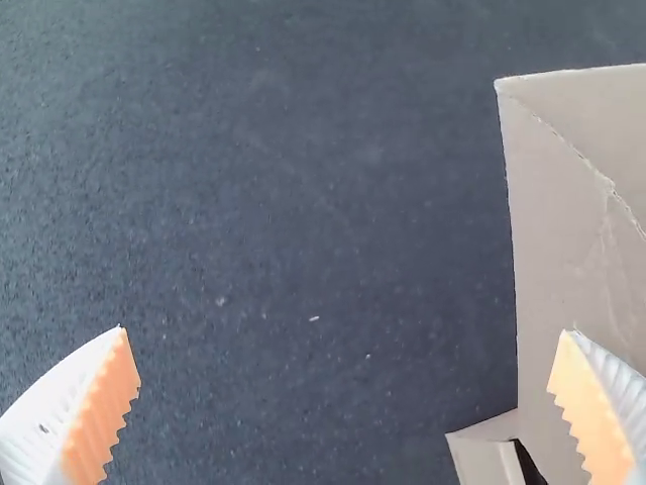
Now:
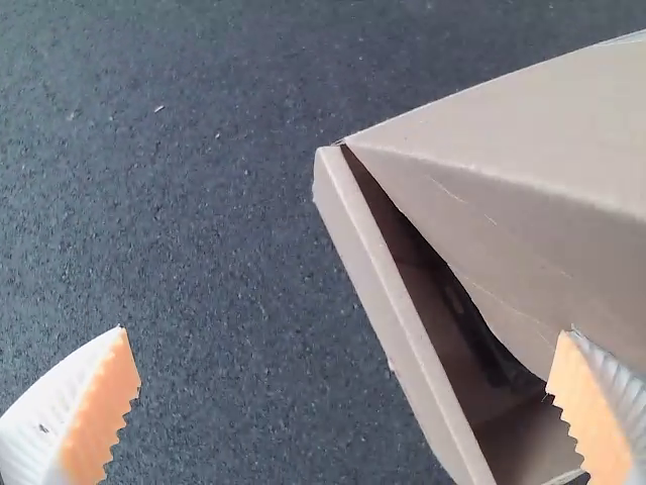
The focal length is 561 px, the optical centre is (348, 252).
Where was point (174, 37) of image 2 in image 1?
[331, 247]
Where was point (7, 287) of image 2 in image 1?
[138, 445]
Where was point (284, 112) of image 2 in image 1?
[427, 344]
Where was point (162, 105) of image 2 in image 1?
[317, 316]
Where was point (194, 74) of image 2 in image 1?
[350, 291]
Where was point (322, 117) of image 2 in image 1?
[459, 353]
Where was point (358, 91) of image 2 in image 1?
[491, 332]
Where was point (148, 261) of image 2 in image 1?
[292, 455]
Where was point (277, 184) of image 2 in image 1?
[414, 408]
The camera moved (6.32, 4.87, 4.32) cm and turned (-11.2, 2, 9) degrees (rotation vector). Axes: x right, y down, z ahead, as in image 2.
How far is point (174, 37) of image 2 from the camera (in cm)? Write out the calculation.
In image 1: (331, 247)
Lens distortion: too large to triangulate
Depth ≈ 24.7 cm
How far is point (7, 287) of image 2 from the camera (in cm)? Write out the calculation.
In image 1: (138, 445)
Lens distortion: too large to triangulate
Depth ≈ 22.6 cm
